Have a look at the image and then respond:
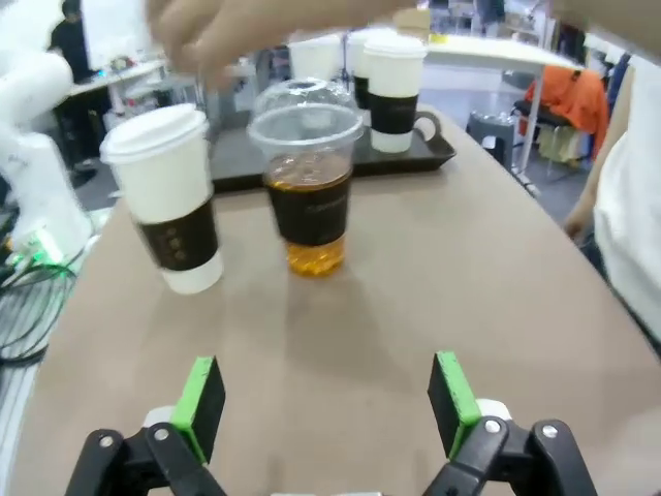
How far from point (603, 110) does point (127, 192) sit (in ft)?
9.388

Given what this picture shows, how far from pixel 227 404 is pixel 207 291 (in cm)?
12.9

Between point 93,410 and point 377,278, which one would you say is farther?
point 377,278

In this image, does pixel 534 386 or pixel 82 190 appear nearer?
pixel 534 386

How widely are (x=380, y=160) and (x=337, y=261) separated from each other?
0.194 m

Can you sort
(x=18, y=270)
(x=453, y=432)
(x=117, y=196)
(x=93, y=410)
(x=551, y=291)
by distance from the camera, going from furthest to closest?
(x=117, y=196), (x=18, y=270), (x=551, y=291), (x=93, y=410), (x=453, y=432)

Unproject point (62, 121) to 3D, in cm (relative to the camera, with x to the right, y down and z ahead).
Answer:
(-231.2, -118.0, 247.2)

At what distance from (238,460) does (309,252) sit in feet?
0.618

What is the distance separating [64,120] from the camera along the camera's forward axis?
2487mm

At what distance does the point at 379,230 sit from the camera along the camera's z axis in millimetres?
415

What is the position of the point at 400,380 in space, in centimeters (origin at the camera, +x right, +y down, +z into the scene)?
(5.2, 9.3, 27.1)

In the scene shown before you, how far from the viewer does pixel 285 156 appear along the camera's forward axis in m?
0.268

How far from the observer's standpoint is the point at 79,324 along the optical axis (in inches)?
12.58

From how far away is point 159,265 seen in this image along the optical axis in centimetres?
32.8

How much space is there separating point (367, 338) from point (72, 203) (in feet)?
2.144

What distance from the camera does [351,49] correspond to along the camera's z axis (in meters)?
0.560

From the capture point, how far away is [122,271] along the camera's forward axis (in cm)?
38.2

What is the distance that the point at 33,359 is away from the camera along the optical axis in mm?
442

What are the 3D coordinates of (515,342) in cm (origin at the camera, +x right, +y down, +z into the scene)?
(15.8, 7.2, 28.8)

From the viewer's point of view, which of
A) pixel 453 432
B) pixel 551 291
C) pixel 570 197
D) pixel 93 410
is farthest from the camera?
pixel 570 197

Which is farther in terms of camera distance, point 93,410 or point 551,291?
point 551,291

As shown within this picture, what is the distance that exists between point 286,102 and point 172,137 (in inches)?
3.44

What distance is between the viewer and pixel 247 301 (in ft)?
1.120
